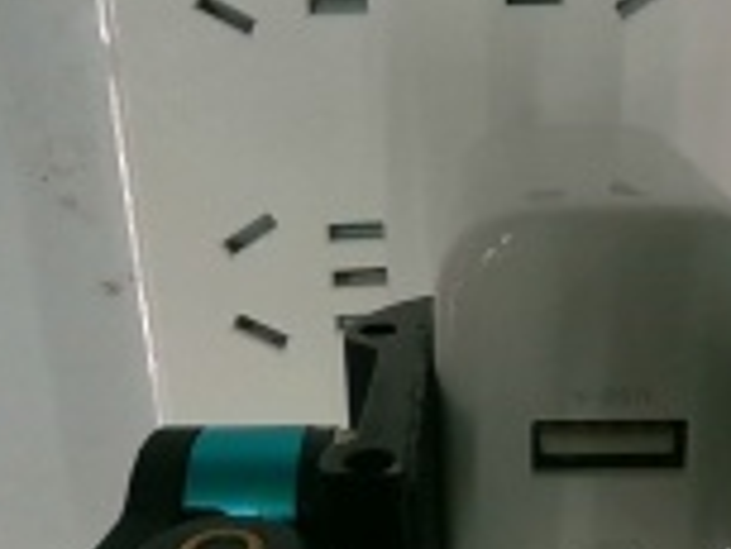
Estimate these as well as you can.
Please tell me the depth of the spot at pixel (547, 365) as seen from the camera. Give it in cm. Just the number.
9.1

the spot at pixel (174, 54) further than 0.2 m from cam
no

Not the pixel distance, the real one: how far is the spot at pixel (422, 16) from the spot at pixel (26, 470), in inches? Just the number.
4.1

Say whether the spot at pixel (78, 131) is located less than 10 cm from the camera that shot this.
no

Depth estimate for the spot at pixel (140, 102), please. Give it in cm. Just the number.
14.4

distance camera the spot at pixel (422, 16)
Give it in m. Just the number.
0.141

